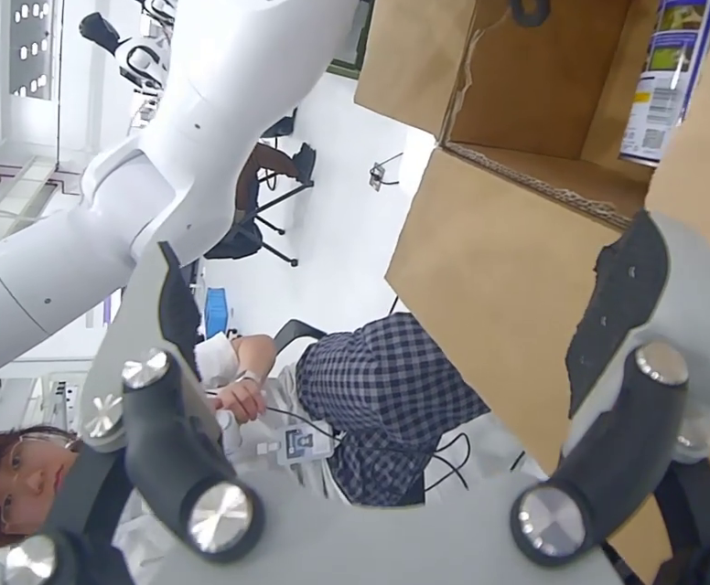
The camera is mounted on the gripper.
Question: Find the depth of pixel (403, 565). Reply in plain English.
Answer: 0.2 feet or so.

Question: distance from pixel (77, 116) to pixel (403, 565)? Reply in plain English.
Answer: Around 21.9 feet, point to point.

Question: Depth-wise, pixel (386, 205) or pixel (66, 155): which comes first? Reply in plain English.
Answer: Pixel (386, 205) is closest.

Question: How much farther off is pixel (20, 200) than pixel (612, 464)? Reply in plain English.
Answer: That's about 17.8 feet.

